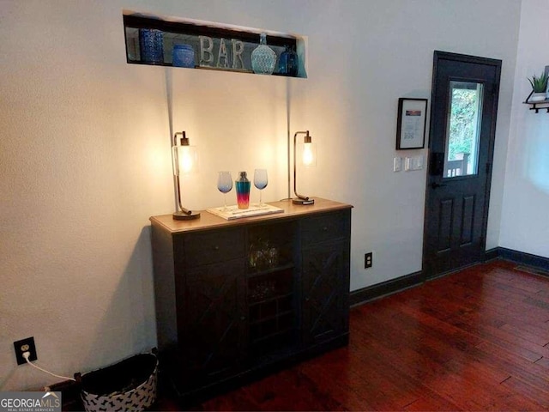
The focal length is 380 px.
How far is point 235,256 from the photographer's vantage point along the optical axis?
1976 millimetres

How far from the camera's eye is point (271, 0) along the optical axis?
2.31 m

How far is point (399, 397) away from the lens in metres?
2.00

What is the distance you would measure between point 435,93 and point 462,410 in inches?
95.4

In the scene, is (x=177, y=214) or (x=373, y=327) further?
(x=373, y=327)

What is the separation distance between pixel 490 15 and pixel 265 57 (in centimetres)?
244

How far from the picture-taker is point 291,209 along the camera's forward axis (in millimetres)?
2256

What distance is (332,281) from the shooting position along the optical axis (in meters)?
2.38

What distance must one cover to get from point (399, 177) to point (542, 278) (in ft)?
5.89

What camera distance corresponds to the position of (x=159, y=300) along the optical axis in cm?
212

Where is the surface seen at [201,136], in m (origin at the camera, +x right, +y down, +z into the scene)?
(-0.43, -0.41, 2.20)

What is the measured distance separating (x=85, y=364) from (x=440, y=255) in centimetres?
305

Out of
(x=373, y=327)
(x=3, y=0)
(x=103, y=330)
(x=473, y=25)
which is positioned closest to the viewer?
(x=3, y=0)

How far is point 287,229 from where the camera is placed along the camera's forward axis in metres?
2.28

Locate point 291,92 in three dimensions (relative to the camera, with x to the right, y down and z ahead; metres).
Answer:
(0.11, -0.75, 2.50)

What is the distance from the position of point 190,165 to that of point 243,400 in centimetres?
126

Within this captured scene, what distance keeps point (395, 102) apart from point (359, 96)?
37cm

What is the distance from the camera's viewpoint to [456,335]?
2600mm

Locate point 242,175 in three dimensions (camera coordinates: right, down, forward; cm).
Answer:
(-18, -17, 214)

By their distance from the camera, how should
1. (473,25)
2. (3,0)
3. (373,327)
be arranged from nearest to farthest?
1. (3,0)
2. (373,327)
3. (473,25)

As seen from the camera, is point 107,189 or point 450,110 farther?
point 450,110

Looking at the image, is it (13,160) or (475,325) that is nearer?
(13,160)

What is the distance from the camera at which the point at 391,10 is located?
285cm
